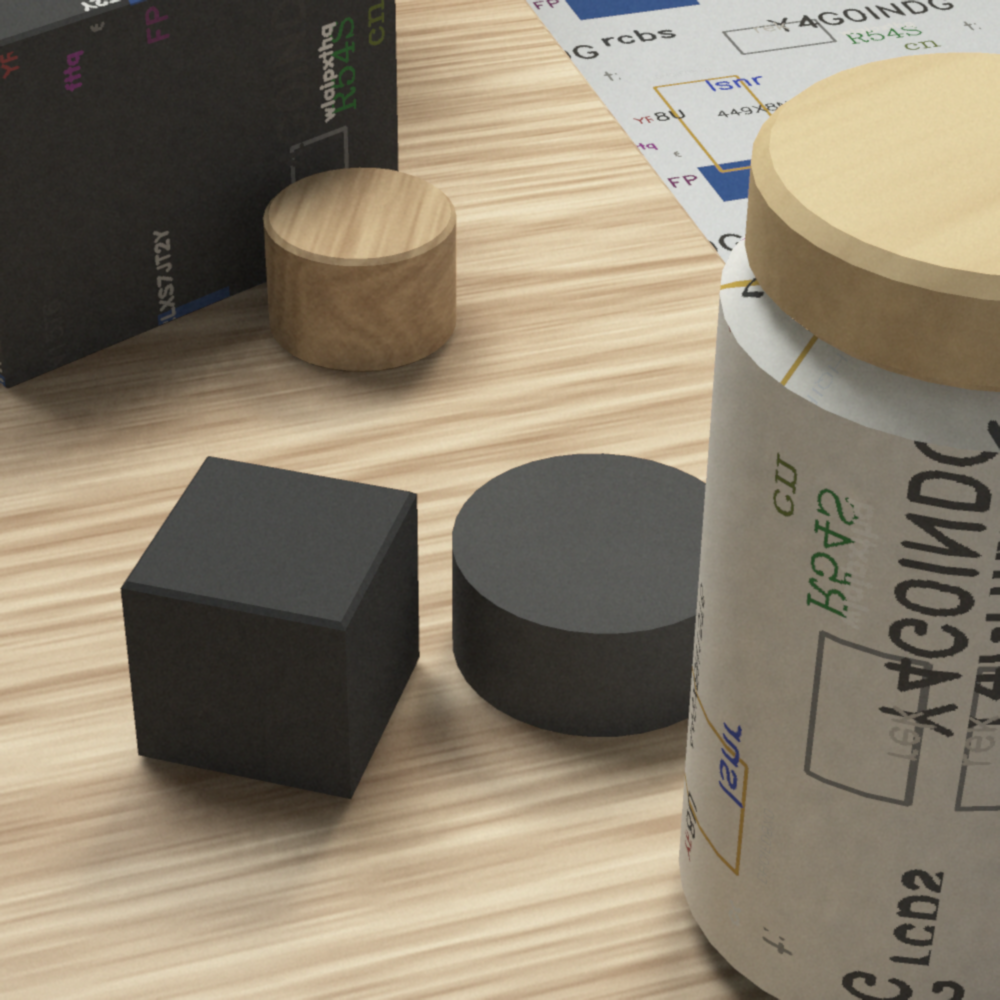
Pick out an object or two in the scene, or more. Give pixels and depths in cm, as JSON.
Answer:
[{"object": "cap", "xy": [580, 593], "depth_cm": 38.0}]

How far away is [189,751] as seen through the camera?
0.376 metres

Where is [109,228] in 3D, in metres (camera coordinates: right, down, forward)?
(-0.073, -0.051, 0.460)

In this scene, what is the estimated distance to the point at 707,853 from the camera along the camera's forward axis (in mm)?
336

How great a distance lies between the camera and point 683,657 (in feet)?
1.247

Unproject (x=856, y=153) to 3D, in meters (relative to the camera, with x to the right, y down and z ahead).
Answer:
(0.042, -0.040, 0.285)

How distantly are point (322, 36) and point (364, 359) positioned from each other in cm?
6.4

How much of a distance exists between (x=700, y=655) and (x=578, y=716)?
0.202 feet

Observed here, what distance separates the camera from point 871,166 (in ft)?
0.928

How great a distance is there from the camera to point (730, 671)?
0.314 metres

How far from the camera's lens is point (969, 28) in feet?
6.469

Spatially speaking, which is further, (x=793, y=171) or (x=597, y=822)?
(x=597, y=822)

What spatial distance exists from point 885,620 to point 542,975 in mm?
87

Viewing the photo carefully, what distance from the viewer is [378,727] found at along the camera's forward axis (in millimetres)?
381

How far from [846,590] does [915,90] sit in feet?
0.204

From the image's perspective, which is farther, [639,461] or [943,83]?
[639,461]

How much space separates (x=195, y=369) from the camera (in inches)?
18.46

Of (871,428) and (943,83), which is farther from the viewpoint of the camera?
(943,83)
